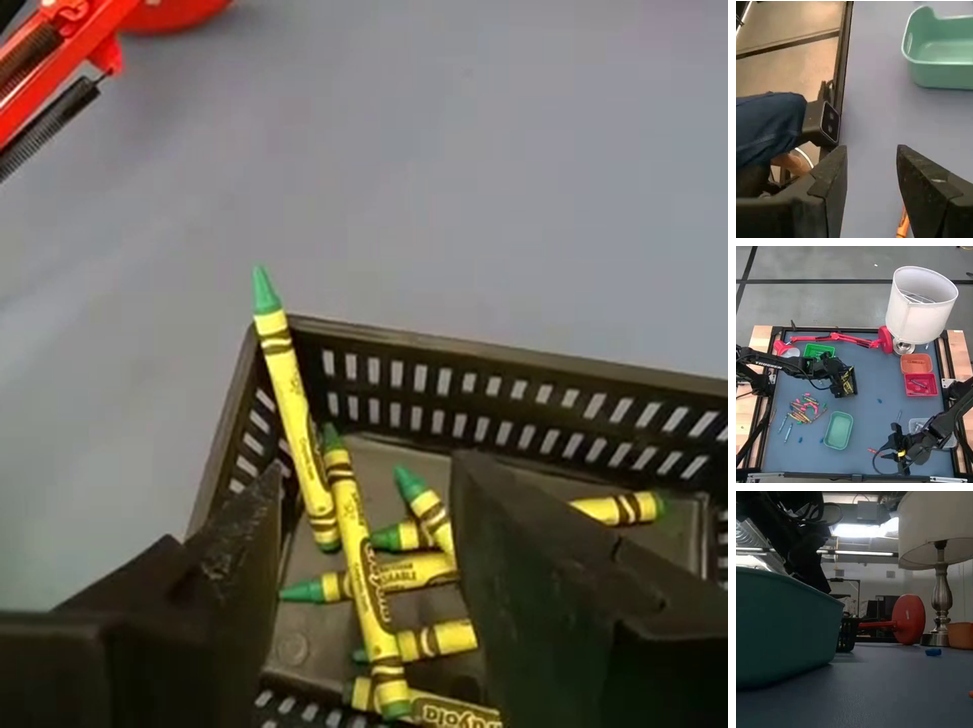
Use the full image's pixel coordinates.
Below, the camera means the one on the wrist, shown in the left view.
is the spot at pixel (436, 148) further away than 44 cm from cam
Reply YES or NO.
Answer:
NO
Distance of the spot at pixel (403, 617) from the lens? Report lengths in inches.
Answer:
7.9 in
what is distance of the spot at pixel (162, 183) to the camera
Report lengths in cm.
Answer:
27.8 cm
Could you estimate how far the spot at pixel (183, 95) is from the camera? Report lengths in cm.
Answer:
29.7 cm
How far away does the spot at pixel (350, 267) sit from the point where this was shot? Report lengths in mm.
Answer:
254 mm
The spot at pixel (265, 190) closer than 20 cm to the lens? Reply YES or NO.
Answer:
NO
